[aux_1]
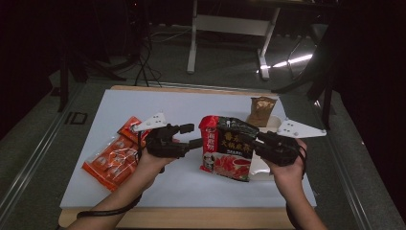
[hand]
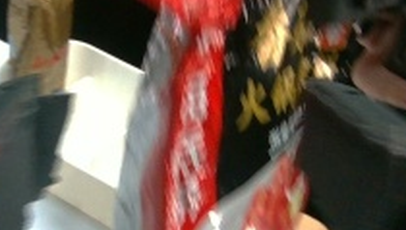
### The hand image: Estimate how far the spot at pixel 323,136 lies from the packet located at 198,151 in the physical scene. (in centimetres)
6.5cm

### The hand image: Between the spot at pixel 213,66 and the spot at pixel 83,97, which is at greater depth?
The spot at pixel 83,97

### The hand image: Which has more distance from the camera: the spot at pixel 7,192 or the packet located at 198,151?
The packet located at 198,151

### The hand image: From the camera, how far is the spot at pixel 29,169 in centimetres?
8.4cm

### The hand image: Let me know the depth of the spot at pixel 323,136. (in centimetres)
9.3cm

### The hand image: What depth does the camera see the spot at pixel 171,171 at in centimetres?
14.3cm

